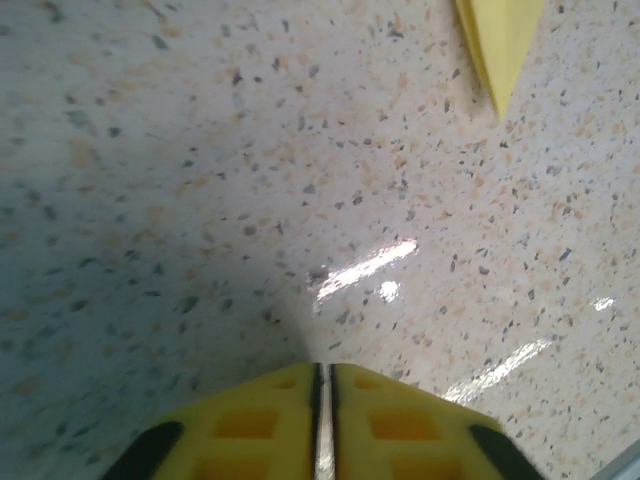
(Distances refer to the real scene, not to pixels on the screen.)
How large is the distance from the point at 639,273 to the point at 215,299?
15.0 cm

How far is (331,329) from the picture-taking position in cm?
9.8

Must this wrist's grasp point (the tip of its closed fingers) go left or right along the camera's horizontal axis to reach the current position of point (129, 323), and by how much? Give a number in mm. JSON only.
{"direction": "left", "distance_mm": 41}

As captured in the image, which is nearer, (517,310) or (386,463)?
(386,463)

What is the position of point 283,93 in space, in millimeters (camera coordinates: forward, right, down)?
(84, -8, -32)

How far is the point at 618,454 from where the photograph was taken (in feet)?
0.507

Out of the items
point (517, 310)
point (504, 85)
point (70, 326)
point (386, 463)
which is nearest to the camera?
point (386, 463)

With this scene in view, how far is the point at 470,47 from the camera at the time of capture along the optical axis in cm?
9.7

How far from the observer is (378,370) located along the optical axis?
106mm

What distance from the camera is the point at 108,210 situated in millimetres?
76

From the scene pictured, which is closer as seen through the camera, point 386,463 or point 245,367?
point 386,463

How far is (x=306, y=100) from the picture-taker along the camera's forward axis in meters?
0.086

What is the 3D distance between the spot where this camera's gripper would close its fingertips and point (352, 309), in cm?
1.9

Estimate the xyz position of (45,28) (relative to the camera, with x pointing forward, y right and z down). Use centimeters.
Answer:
(6.7, -4.8, -3.7)

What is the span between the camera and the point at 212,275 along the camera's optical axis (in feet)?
0.280

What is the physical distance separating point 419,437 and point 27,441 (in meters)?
0.077

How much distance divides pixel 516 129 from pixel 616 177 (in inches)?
1.89

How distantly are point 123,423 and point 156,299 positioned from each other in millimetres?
29

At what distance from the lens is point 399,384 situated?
0.249 feet

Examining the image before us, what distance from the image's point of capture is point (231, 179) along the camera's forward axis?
83 mm

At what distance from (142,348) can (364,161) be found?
0.214ft

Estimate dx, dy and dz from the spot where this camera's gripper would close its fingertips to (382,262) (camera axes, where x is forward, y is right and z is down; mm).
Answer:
(7, 15, -28)

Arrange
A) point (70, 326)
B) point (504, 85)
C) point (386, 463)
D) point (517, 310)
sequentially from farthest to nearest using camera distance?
1. point (517, 310)
2. point (504, 85)
3. point (70, 326)
4. point (386, 463)

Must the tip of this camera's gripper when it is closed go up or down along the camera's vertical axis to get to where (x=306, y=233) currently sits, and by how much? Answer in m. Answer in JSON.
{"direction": "up", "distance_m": 0.036}

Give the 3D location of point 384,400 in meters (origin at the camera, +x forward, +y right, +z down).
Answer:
(0.070, 0.012, 0.029)

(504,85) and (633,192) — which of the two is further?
(633,192)

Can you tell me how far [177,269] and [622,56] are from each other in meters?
0.144
